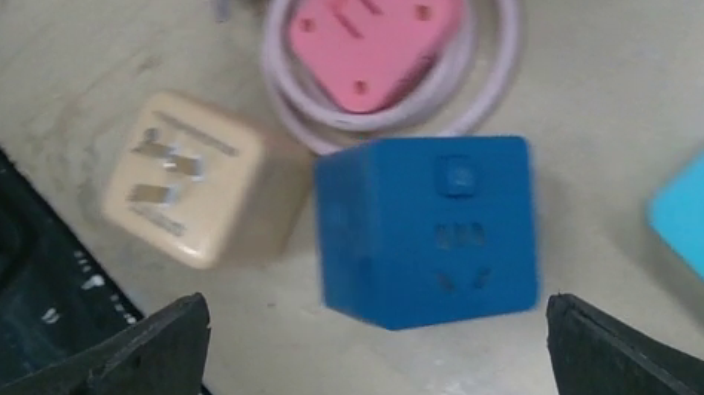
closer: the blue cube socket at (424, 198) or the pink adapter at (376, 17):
the blue cube socket
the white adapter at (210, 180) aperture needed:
75 mm
